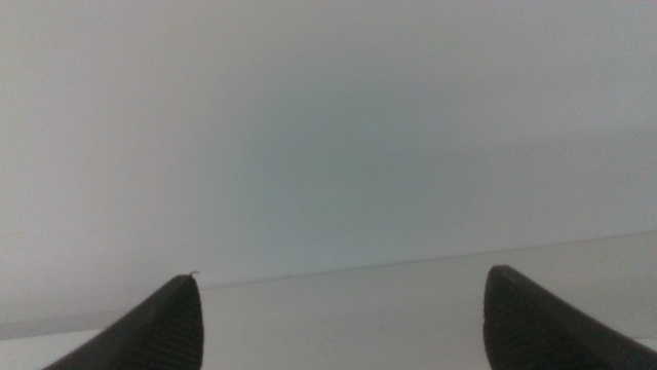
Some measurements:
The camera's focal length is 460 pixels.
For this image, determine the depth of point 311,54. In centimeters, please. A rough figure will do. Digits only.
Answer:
55
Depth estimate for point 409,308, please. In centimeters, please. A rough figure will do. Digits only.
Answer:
59
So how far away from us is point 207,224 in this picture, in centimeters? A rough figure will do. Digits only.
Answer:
63
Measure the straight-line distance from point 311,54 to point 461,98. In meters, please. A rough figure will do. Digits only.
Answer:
0.19
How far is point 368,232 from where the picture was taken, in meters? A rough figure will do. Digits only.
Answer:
0.66
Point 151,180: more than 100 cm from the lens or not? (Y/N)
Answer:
N.
